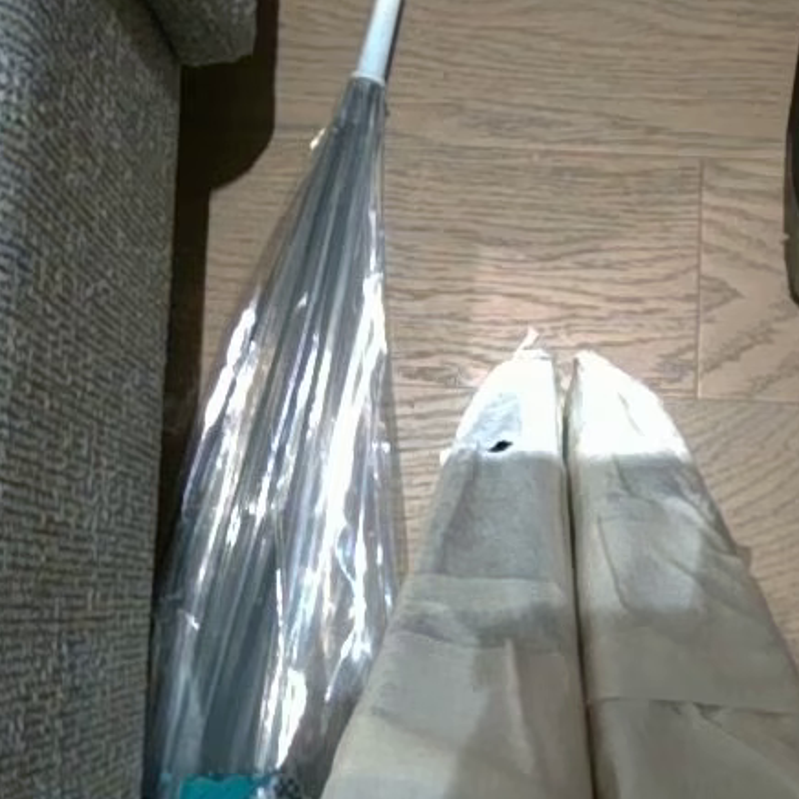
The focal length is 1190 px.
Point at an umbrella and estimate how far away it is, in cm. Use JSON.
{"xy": [275, 598], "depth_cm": 57.2}
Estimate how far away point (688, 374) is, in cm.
64.2
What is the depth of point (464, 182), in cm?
65.6
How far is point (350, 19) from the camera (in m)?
0.660
